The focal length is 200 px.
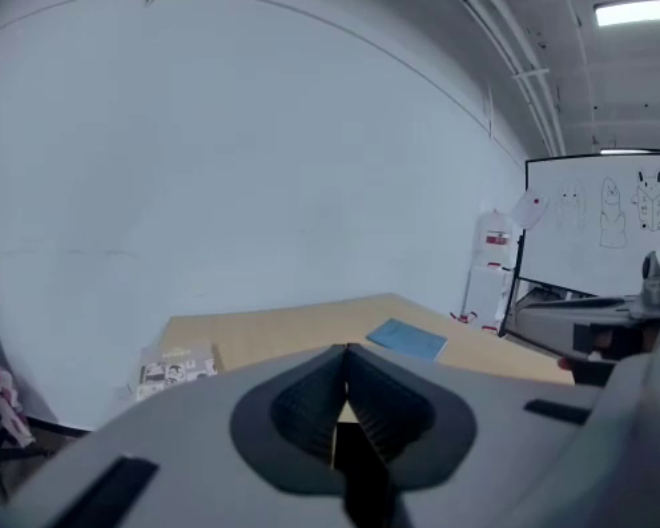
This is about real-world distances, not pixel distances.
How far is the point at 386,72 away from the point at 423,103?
30.6 cm

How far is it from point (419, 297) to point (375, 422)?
4.000ft

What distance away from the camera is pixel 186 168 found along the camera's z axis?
0.535m

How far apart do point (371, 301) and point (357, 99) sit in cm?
93.5

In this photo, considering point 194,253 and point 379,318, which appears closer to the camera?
point 194,253

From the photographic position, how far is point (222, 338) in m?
0.528

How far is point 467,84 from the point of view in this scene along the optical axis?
3.546 feet

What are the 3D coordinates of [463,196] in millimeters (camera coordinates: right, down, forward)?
(970, -486, 1232)

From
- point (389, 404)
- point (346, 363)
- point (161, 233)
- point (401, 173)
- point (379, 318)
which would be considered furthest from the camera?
point (401, 173)

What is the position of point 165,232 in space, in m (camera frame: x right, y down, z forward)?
(-0.531, -0.095, 0.545)

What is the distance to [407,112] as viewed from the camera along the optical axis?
2.854ft

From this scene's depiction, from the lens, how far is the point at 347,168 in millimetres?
791

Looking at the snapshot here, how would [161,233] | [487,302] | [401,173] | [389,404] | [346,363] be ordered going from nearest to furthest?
[389,404] → [346,363] → [161,233] → [401,173] → [487,302]

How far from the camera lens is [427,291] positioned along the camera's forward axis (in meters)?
1.207

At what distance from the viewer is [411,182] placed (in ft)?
3.179

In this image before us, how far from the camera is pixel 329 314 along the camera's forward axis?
74.2 centimetres

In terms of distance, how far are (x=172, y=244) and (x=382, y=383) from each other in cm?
73.1

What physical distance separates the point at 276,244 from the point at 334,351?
0.668 metres

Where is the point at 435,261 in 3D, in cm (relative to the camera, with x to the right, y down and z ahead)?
(67.8, -1.1, 119.1)

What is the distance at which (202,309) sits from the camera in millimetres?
645

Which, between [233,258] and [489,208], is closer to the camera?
[233,258]

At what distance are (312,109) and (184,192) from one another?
564 millimetres

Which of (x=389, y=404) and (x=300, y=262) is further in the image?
(x=300, y=262)
